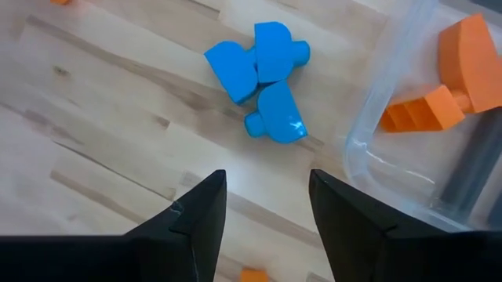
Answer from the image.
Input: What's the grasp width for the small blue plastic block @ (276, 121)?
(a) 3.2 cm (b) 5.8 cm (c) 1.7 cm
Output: (b) 5.8 cm
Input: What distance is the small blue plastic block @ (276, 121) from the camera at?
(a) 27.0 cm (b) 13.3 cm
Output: (a) 27.0 cm
